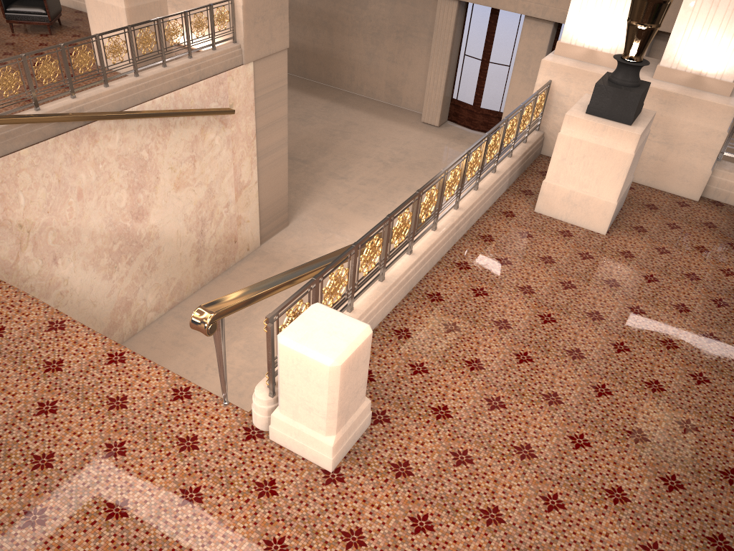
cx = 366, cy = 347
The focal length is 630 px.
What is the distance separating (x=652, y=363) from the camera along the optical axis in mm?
4565

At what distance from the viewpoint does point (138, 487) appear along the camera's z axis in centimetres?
344

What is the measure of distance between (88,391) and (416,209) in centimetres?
256

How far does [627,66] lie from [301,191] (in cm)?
772

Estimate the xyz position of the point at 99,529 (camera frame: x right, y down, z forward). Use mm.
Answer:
(-1373, 928, 3240)

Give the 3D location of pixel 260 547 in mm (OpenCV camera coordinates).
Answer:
(-545, 1021, 3233)

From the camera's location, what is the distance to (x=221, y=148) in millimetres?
8797

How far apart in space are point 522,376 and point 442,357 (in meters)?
0.56

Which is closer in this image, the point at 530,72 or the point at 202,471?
the point at 202,471

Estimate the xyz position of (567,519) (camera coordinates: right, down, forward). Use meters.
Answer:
(1.11, 0.95, 3.51)

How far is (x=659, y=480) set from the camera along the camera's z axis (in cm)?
377

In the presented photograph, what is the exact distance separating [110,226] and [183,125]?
1602 mm

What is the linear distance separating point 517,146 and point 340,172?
22.7 ft

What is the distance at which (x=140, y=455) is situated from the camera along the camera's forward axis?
360 cm

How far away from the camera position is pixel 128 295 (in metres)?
8.34

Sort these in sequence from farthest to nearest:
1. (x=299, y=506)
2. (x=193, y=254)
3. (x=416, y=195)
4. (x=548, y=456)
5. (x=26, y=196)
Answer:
1. (x=193, y=254)
2. (x=26, y=196)
3. (x=416, y=195)
4. (x=548, y=456)
5. (x=299, y=506)

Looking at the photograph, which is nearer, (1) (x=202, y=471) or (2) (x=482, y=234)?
(1) (x=202, y=471)

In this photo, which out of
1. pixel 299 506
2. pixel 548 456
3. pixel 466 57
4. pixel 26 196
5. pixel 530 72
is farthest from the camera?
pixel 466 57

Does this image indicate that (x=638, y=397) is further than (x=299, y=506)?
Yes

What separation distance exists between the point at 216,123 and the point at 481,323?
5.52m

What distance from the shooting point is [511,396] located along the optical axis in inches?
165

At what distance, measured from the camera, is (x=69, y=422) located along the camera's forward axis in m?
3.74

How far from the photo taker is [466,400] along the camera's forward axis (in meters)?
4.13
